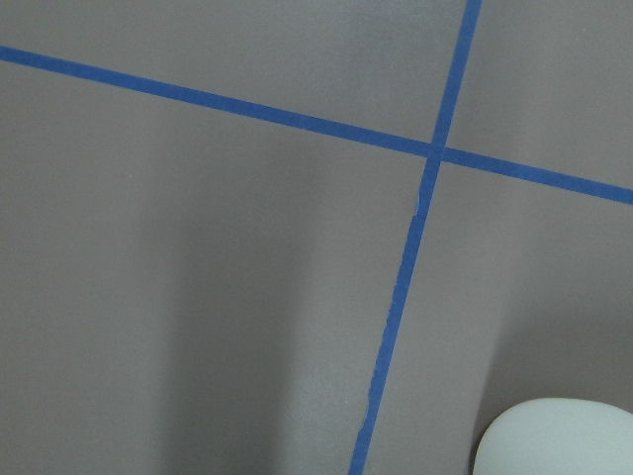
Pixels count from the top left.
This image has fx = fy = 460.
- From the camera, how far is the surface at (x=497, y=420) (centimeters)? Answer in a sentence.
- It's roughly 31.9 cm from the lens.
- Estimate how far from the lens the surface at (x=496, y=60) is. [centimeters] Tell me briefly.
- 31.6 cm or so.
- Estimate how far from the lens the surface at (x=403, y=32) is. [centimeters] Tell me briefly.
- 31.8 cm or so.
